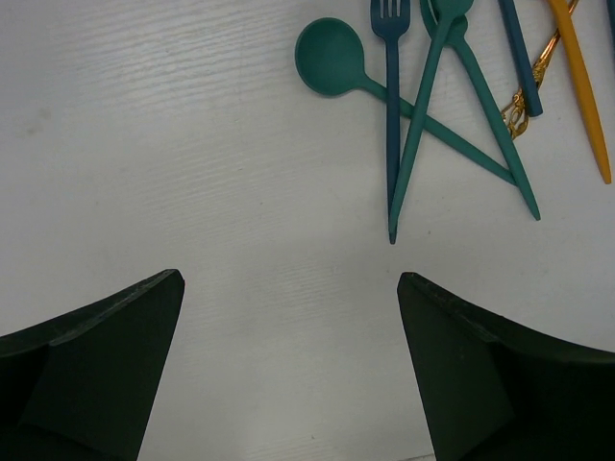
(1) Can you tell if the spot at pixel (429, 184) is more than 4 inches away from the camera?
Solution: yes
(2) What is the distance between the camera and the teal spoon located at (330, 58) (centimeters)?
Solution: about 22.3 centimeters
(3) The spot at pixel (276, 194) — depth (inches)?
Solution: about 10.0 inches
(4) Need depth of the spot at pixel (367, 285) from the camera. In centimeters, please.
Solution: about 27.1 centimeters
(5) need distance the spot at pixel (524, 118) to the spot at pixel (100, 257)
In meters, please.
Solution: about 0.302 meters
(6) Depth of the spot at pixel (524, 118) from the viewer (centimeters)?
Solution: about 24.1 centimeters
